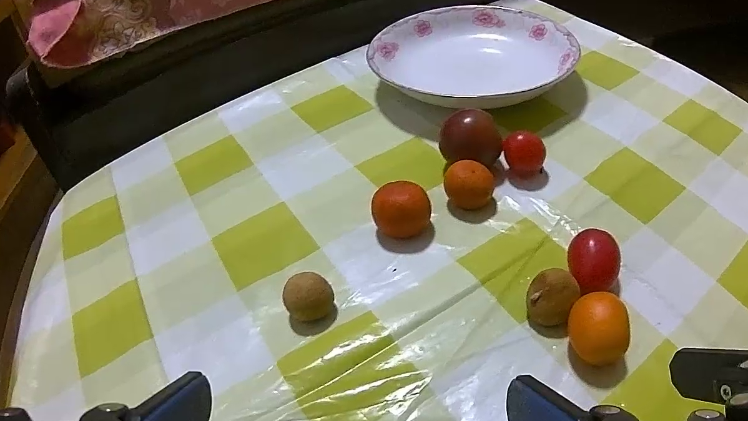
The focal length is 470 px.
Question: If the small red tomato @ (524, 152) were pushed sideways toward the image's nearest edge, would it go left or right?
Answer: Right.

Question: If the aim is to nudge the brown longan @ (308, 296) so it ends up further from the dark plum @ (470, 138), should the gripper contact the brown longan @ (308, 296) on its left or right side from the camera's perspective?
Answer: Right.

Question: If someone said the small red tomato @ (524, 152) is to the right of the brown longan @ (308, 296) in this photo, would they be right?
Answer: Yes.

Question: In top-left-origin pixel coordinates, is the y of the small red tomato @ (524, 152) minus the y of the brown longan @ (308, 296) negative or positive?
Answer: Negative.

